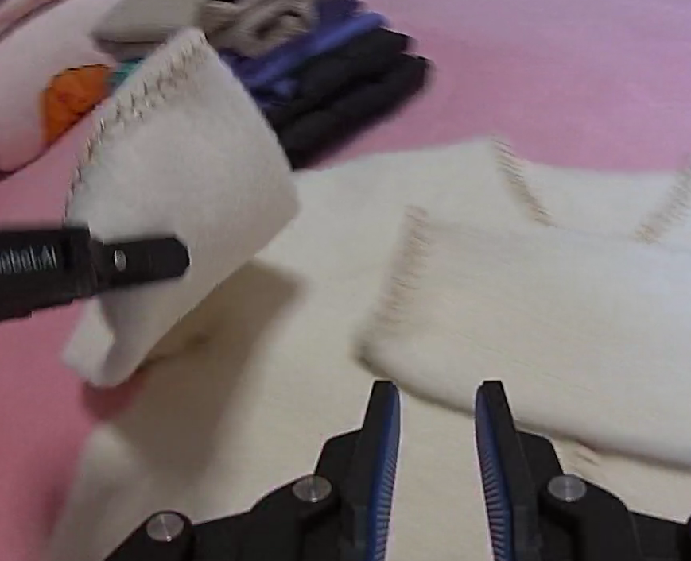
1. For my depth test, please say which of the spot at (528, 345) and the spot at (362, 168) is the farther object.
The spot at (362, 168).
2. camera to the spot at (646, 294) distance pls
0.278m.
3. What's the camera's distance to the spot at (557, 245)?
0.322m.
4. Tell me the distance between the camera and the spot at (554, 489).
0.073m.
